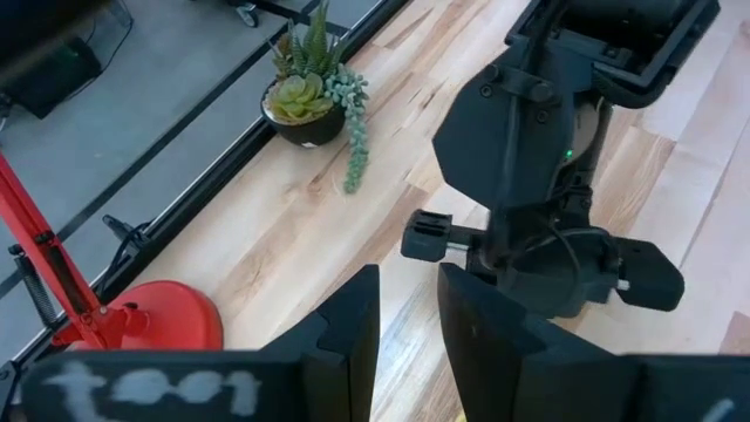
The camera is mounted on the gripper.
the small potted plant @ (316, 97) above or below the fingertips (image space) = Above.
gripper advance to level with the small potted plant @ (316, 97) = 34 centimetres.
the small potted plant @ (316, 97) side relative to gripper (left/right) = Left.
